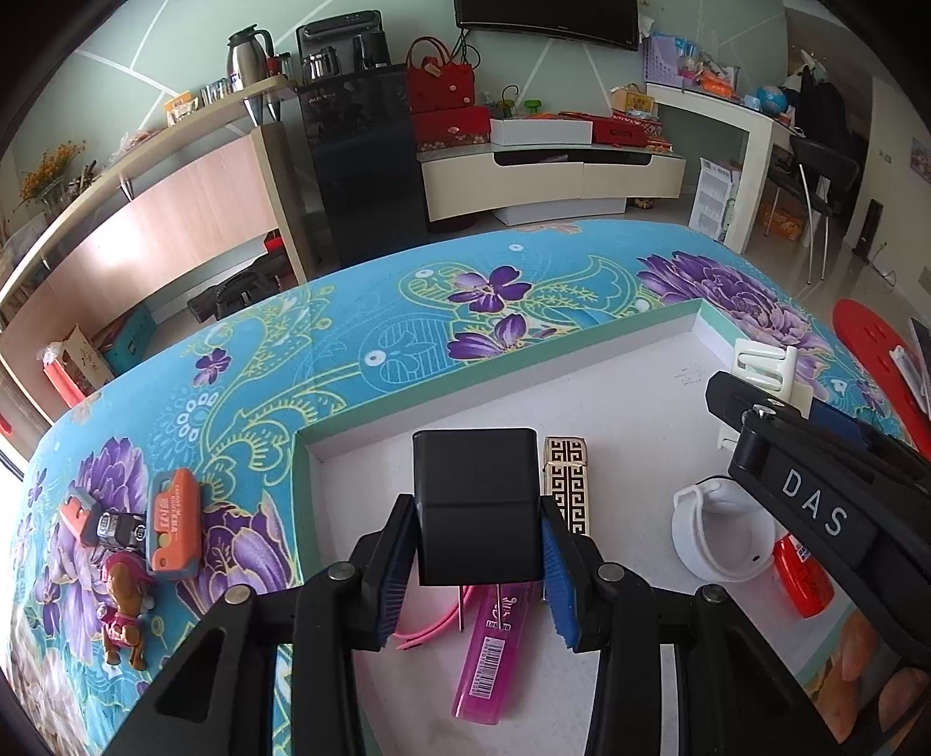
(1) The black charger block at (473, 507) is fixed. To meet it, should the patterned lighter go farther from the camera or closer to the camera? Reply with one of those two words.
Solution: Closer.
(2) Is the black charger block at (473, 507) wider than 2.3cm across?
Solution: Yes.
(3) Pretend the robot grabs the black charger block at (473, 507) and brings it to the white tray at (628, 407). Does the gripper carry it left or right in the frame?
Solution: Right.
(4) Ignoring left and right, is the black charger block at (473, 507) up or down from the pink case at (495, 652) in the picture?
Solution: Up.
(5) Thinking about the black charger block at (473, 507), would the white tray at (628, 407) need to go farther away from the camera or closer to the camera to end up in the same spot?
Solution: Closer.
